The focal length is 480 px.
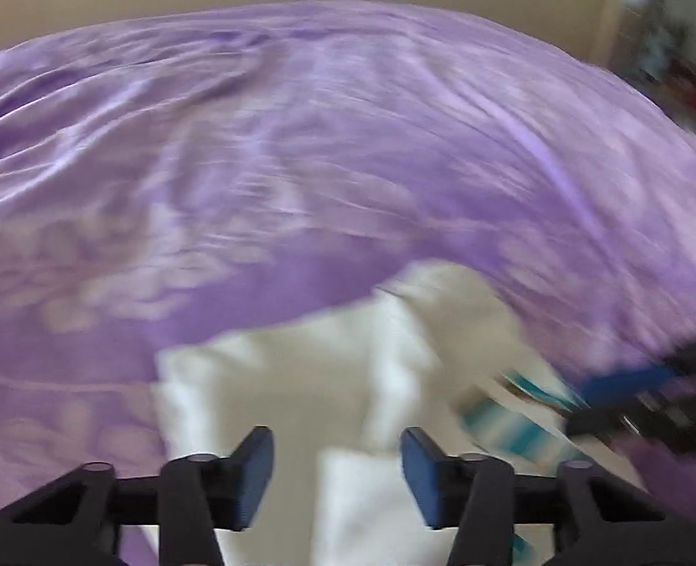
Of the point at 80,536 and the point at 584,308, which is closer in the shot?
the point at 80,536

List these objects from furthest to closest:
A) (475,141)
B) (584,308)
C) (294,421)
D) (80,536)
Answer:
(475,141) > (584,308) > (294,421) > (80,536)

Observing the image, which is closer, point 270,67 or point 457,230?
point 457,230

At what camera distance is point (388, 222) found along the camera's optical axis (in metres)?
0.402

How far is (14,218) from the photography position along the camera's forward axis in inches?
11.75

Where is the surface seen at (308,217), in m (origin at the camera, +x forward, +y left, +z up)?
(0.383, 0.031, 0.052)

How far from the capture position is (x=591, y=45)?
7.990ft

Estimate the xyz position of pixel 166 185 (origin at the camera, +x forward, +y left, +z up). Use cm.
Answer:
(38.5, 15.3, 8.4)

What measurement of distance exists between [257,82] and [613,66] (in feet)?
9.505

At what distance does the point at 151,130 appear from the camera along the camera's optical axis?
45.0 cm

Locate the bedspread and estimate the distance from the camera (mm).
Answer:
(206, 182), 399 mm

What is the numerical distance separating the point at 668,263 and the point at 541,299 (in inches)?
8.28

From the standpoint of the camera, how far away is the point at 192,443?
0.226 m

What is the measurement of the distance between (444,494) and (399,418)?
0.501 feet

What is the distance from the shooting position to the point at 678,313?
391 millimetres

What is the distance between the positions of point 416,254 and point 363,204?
0.071m

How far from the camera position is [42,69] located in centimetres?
56.5

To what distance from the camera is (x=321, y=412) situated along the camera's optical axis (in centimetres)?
25.6
